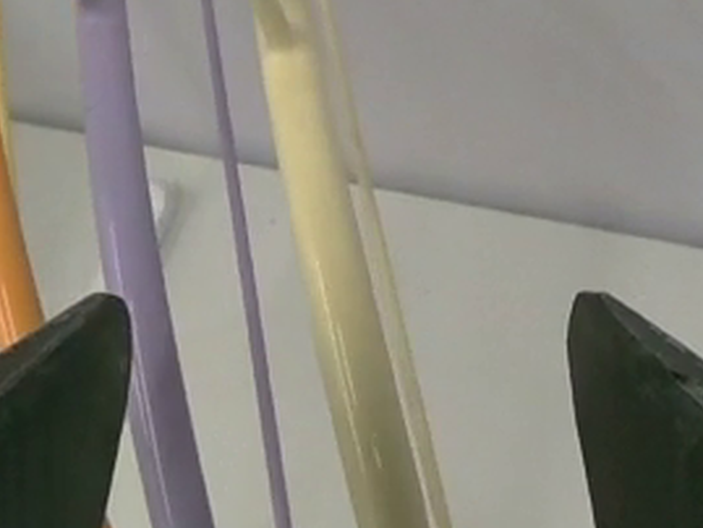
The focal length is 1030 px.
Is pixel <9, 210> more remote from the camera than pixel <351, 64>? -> no
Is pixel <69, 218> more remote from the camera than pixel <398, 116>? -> yes
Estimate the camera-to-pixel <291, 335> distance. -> Somewhere near 28.9 inches.
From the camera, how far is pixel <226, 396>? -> About 28.5 inches from the camera.
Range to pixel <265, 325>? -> I'd say 29.3 inches.
